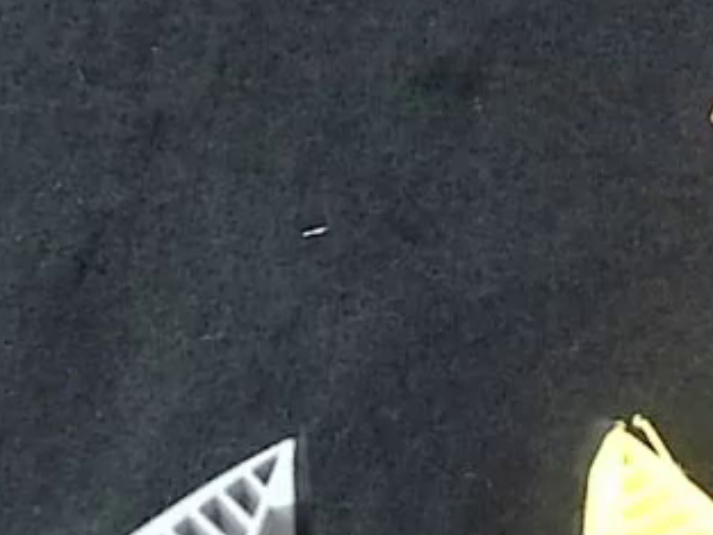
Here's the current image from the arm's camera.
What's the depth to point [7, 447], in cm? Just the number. 17.4
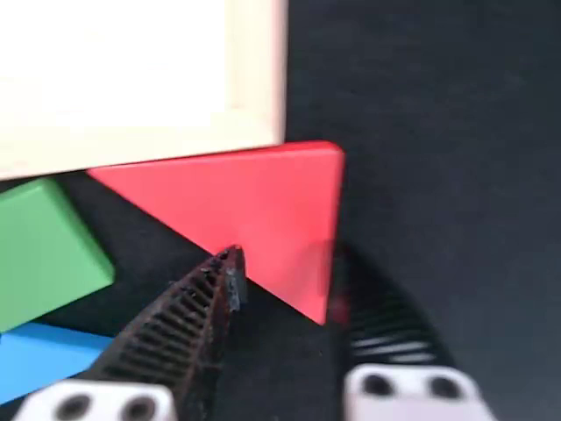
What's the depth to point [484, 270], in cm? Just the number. 18.4
